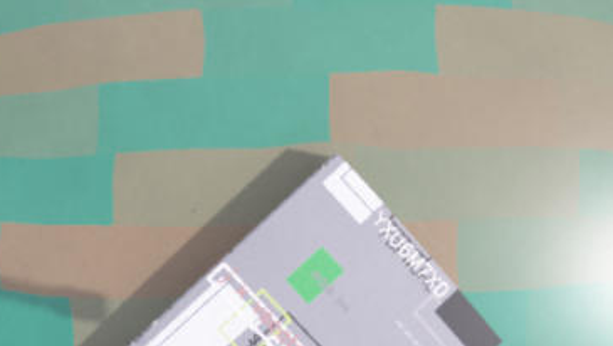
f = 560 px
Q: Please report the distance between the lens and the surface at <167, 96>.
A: About 269 millimetres.
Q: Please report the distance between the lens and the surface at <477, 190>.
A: About 270 millimetres.
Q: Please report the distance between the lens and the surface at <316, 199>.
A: About 244 millimetres.
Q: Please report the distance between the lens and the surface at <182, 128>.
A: About 268 millimetres.
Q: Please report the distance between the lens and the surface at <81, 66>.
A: About 268 millimetres.
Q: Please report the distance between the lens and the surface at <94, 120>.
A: About 267 millimetres.
